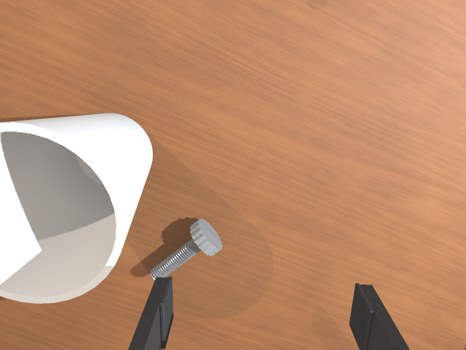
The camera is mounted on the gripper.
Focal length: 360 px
Which way and how far, horizontally and vertically, to line the fingers up with the cup? Give it in centimeters. -> 10.3 centimeters to the left, 0.3 centimeters up
If we only count the gripper's forward direction, how far is the bolt from the fingertips? Give it in centimeters. -> roughly 9.4 centimeters
How far the fingers are from point (463, 1)? Give it in centimeters. -> roughly 20.1 centimeters
gripper has to go left to reach the bolt? -> yes
Is point (428, 273) inside 40 centimeters of the manipulator's finger tips? -> yes
If the gripper moves 6 centimeters in the direction it points, is it still short of the cup, or not? -> yes
pointing at point (250, 131): required horizontal and vertical move
Give it in centimeters. -> 0.1 centimeters to the left, 3.5 centimeters up
7 centimeters forward along the gripper axis — would that still leave it short of point (250, 131)? -> yes
